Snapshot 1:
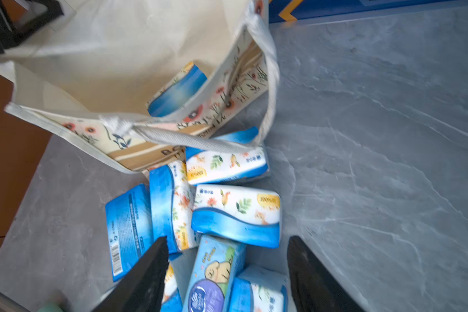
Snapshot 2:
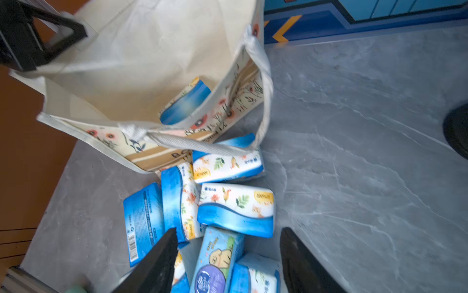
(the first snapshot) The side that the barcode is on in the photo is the left.
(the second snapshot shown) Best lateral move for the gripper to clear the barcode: right.
